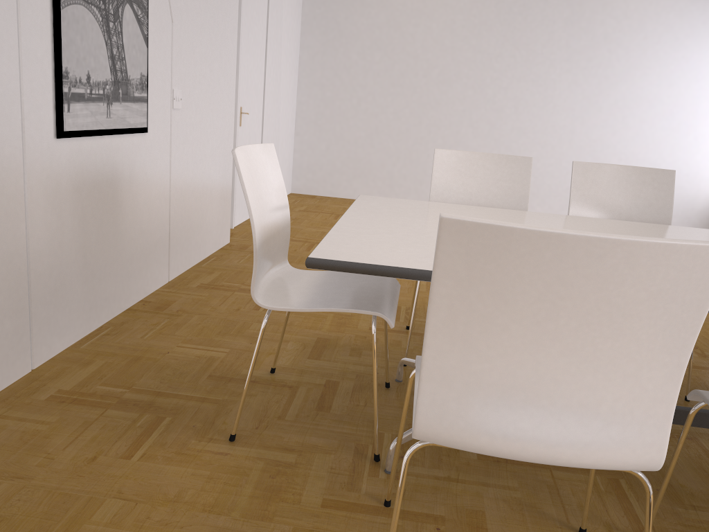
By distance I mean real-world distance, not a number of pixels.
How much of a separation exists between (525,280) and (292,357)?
1803 millimetres

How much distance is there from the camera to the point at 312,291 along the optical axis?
6.82 feet

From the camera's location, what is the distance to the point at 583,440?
1133 millimetres

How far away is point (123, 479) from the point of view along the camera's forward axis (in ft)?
5.76

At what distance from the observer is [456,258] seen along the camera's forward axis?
1.05 metres

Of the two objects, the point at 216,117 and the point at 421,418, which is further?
the point at 216,117

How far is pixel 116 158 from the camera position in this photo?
2.85 metres

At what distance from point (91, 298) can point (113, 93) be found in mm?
922

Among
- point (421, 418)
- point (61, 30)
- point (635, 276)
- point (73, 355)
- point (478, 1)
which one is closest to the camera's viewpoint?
point (635, 276)

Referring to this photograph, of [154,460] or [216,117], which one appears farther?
[216,117]

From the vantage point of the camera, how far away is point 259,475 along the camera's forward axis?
1.83 meters

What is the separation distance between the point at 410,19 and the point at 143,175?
189 inches

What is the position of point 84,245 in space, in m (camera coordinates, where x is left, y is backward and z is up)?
(1.17, -2.65, 0.03)

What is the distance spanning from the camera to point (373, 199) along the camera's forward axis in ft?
8.37

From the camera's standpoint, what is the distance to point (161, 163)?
3.35m

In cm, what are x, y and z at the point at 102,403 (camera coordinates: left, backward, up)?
(89, -217, -53)

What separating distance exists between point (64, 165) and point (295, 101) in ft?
16.8

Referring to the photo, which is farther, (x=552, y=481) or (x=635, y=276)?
(x=552, y=481)

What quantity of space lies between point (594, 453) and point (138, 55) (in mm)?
2653

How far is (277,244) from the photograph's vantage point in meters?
2.25

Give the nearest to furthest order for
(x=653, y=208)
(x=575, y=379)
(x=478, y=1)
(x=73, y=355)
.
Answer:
(x=575, y=379)
(x=73, y=355)
(x=653, y=208)
(x=478, y=1)

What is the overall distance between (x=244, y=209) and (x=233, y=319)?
258cm

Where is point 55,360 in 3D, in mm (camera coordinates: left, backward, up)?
(1203, -2472, -432)
